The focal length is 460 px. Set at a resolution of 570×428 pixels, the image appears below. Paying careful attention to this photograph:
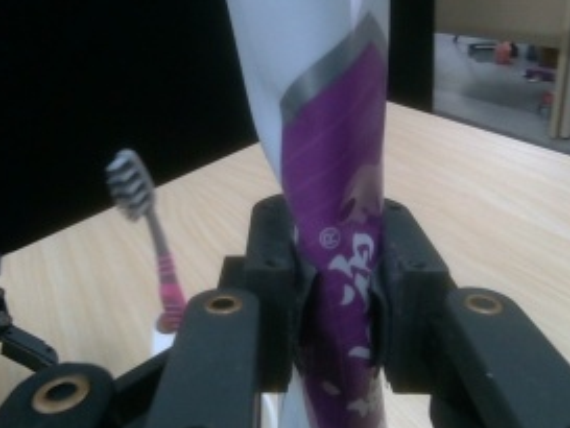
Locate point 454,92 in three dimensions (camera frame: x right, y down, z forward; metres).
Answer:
(0.856, -0.615, 2.282)

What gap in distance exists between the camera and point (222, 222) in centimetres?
47.7

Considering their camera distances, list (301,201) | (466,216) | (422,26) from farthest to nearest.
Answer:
(422,26), (466,216), (301,201)

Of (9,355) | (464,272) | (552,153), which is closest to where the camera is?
(9,355)

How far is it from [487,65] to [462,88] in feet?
1.054

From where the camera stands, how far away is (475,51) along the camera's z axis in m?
2.712

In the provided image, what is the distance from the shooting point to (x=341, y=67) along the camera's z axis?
0.222 feet

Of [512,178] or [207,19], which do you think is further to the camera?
[207,19]

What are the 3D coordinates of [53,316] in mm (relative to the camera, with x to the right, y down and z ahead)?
(-209, 92, 408)

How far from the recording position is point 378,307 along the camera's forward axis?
0.079m

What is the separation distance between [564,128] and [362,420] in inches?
78.53

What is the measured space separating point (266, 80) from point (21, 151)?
2.601ft

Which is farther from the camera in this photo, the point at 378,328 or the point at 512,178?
the point at 512,178

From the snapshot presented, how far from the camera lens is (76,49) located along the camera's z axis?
2.370ft

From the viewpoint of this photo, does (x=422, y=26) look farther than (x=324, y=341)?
Yes

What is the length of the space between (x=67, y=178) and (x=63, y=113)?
0.112 metres

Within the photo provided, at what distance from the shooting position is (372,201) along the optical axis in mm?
77

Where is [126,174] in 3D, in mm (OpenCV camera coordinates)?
(-69, -17, 195)

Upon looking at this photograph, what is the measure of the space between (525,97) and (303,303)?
2382 millimetres

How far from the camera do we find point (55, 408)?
0.173 ft

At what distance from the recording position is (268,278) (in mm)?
70

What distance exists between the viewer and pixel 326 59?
0.067 metres

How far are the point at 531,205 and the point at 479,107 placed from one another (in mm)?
1904
